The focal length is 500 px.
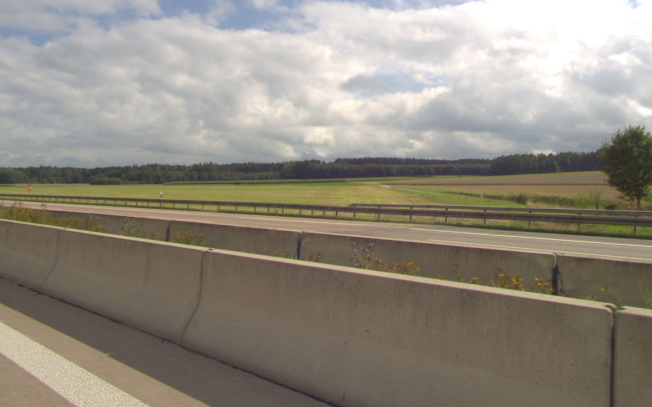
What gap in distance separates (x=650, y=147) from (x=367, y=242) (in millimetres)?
35439

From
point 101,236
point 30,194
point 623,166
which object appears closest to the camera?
point 101,236

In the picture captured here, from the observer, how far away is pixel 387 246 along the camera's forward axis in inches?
526

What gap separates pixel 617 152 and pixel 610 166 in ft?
4.29

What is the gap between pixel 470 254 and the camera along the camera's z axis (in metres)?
11.4

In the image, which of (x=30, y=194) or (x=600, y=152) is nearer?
(x=600, y=152)

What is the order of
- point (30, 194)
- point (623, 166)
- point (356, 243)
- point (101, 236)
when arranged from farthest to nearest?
1. point (30, 194)
2. point (623, 166)
3. point (356, 243)
4. point (101, 236)

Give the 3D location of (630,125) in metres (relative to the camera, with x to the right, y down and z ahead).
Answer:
(25.39, -6.31, 40.32)

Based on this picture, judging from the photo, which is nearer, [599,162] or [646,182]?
[646,182]

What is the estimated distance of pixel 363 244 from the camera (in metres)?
13.7

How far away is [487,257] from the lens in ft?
37.3

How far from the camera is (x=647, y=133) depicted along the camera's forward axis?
132 ft

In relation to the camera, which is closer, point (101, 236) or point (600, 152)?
point (101, 236)

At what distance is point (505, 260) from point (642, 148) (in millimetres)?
36549

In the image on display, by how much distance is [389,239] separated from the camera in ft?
51.4

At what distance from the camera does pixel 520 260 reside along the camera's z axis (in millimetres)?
10742

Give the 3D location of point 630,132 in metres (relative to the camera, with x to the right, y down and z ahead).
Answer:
(25.19, -5.70, 40.07)

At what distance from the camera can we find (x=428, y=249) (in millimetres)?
12604

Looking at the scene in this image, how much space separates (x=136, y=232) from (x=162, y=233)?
750 millimetres

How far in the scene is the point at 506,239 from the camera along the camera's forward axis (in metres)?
16.4

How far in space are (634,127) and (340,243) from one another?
37.1m

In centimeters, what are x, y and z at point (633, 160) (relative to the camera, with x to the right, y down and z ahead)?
(2513, -335, 3963)

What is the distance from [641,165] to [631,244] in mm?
28745
